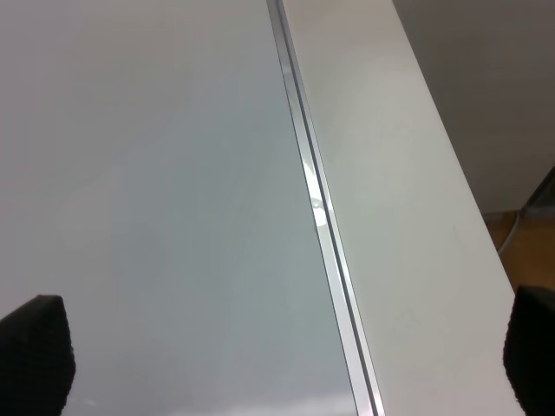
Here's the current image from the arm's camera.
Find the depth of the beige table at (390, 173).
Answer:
around 18.7 in
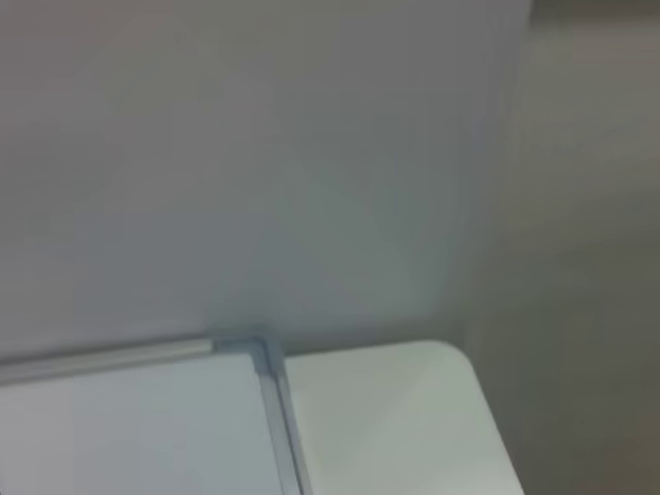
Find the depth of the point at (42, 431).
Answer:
around 24.9 in
